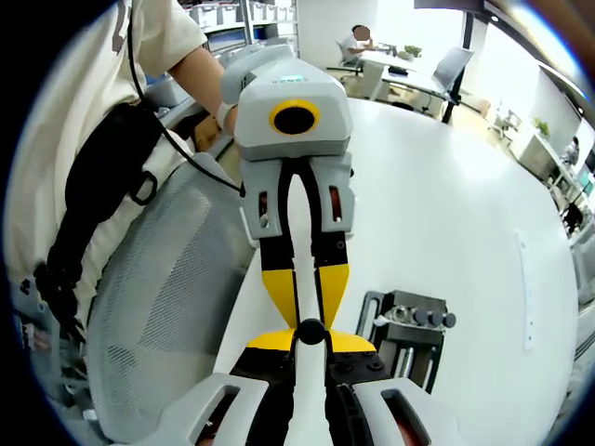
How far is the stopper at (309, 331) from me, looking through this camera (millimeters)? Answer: 103
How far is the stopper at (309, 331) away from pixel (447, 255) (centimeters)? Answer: 30.2
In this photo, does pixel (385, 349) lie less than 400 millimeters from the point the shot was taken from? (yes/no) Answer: Yes
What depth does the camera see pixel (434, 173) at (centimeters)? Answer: 37.5
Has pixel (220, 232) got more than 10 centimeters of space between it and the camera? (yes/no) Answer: Yes
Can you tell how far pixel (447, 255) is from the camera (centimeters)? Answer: 27.9
